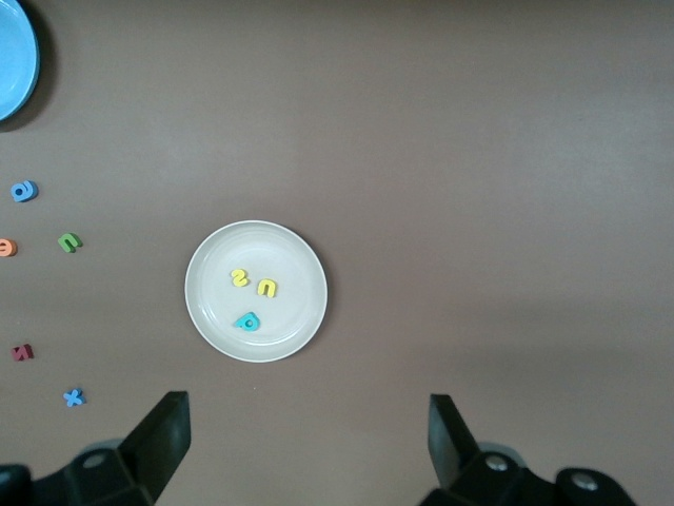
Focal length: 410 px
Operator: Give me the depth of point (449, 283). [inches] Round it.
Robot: Approximately 22 inches.
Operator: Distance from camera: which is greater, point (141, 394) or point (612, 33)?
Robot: Probably point (141, 394).
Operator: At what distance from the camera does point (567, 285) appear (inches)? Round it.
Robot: 22 inches, roughly.
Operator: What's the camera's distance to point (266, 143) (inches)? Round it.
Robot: Its depth is about 22 inches.
